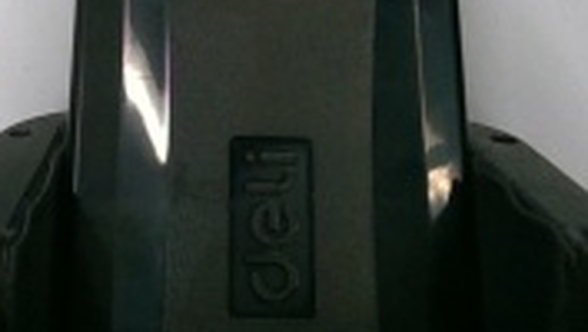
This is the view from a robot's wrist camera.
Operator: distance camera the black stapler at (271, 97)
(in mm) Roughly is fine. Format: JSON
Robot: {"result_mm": 78}
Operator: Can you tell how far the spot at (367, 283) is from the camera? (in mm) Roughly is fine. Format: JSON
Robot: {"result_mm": 76}
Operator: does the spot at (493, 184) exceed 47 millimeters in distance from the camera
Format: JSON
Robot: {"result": true}
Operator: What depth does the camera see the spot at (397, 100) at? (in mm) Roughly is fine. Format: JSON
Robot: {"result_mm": 81}
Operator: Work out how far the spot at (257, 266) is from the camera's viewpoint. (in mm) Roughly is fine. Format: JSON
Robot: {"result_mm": 74}
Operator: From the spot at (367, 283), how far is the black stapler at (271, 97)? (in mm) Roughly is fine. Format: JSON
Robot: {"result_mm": 22}
